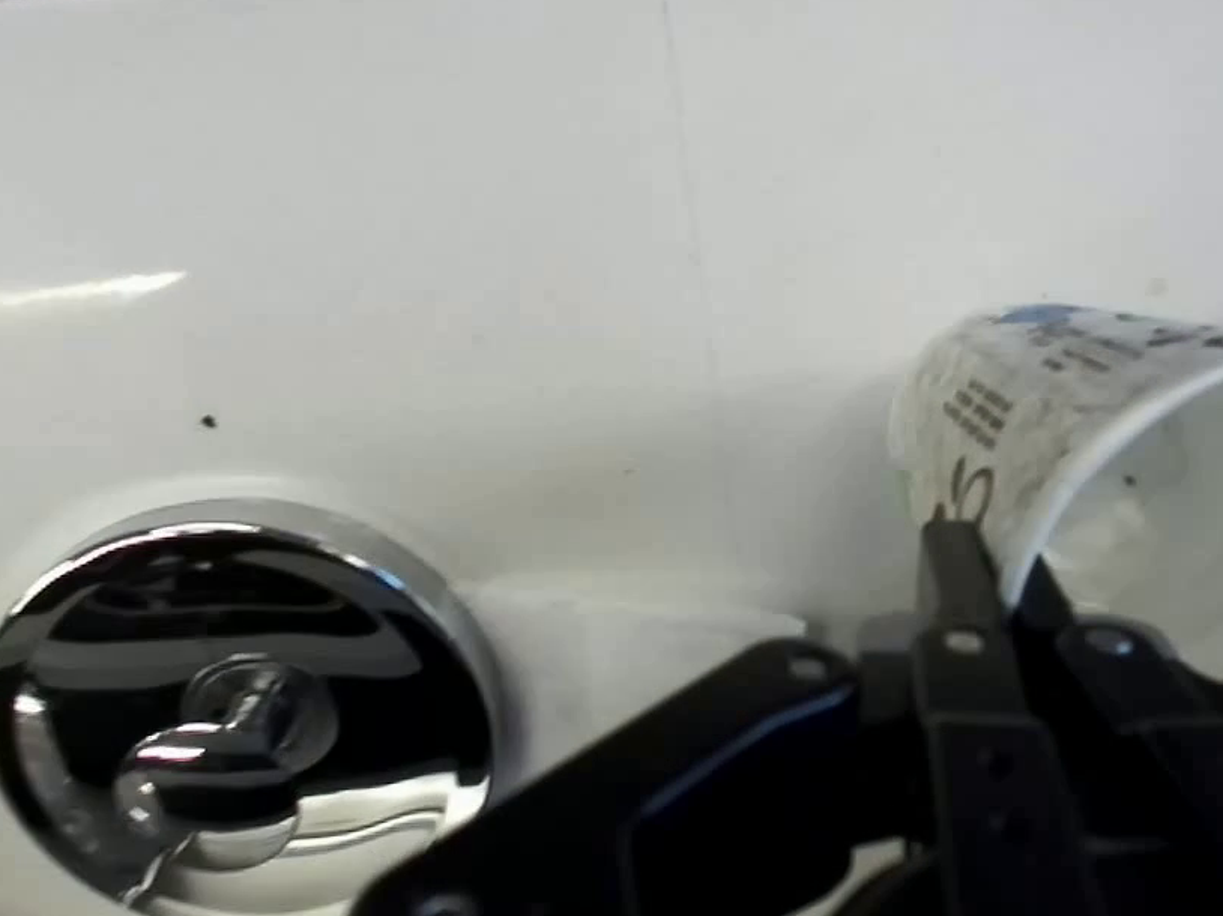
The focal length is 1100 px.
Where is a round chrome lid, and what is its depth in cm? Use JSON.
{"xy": [242, 697], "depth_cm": 28.4}
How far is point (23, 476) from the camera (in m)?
0.272
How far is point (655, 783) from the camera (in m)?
0.100
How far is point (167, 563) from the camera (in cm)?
27.0
